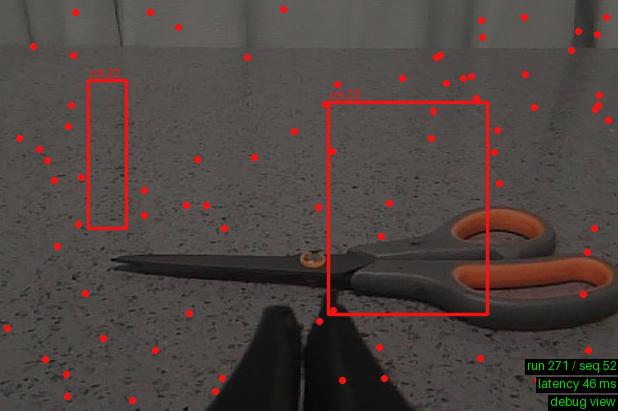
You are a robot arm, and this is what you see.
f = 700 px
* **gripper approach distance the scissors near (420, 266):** 145 millimetres
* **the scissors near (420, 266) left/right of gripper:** right
